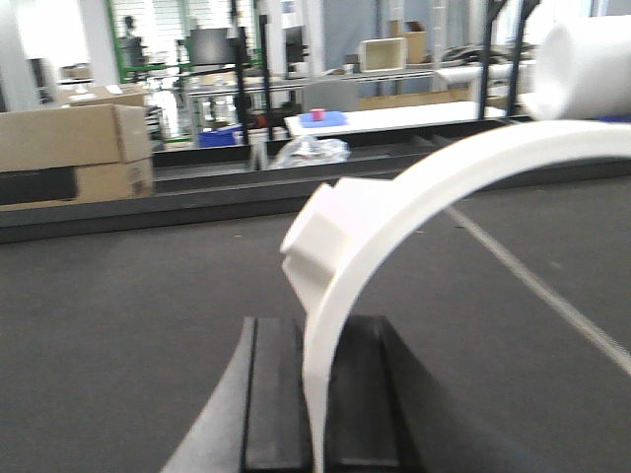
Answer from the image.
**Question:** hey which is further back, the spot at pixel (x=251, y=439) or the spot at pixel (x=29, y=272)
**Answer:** the spot at pixel (x=29, y=272)

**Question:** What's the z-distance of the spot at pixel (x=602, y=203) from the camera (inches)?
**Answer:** 43 in

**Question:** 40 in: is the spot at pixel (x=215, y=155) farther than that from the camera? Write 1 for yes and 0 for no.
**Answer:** 1

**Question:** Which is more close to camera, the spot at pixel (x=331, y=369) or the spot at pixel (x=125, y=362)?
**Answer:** the spot at pixel (x=331, y=369)

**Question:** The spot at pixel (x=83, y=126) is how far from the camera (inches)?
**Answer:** 40 in

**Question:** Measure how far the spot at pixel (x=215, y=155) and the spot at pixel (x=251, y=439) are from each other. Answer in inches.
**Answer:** 74 in

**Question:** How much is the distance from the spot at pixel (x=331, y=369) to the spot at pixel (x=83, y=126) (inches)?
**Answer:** 42 in

